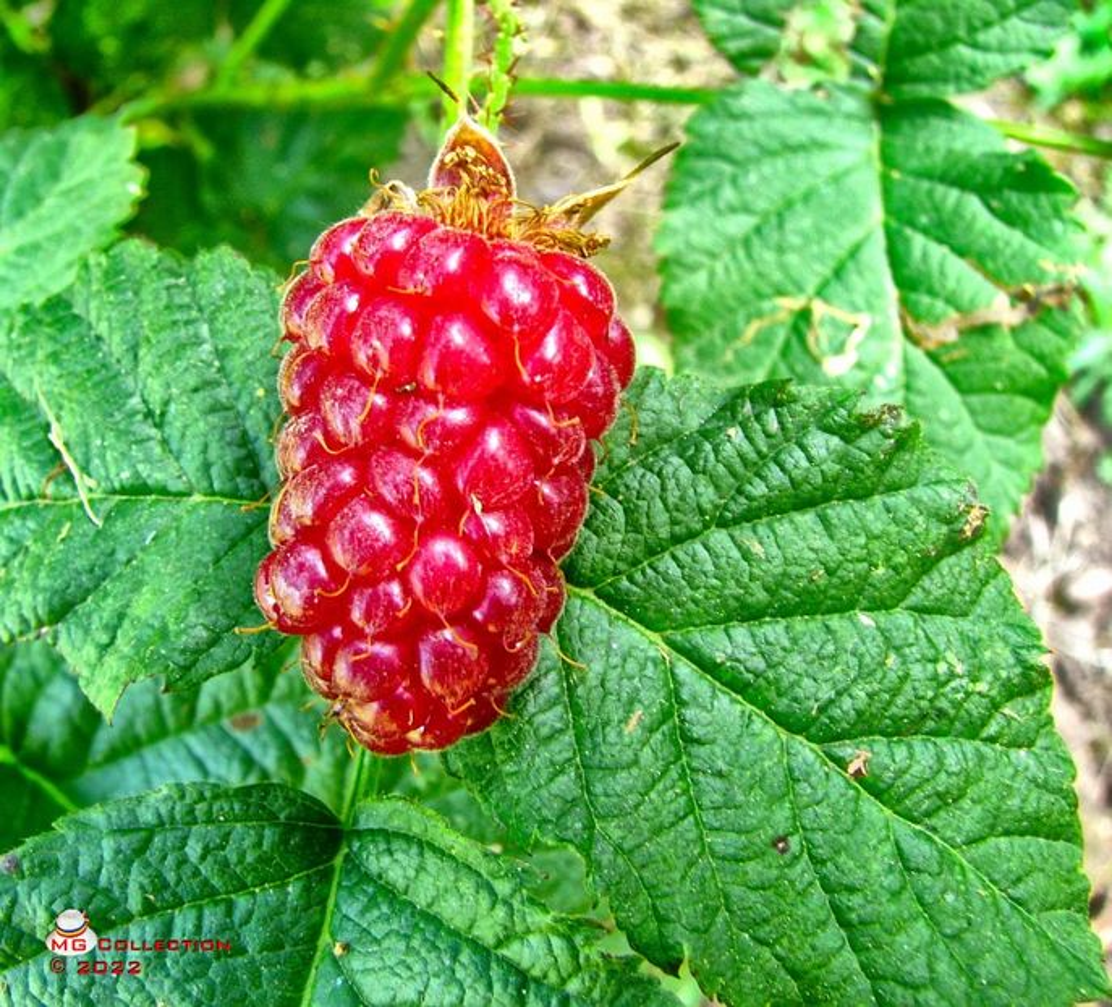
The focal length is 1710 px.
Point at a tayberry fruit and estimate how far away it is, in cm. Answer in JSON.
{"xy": [436, 444], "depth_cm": 10.9}
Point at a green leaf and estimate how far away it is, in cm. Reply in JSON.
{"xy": [876, 264], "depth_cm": 16.1}
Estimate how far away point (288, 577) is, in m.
0.111
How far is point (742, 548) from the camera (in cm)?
12.6
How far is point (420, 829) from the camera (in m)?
0.127
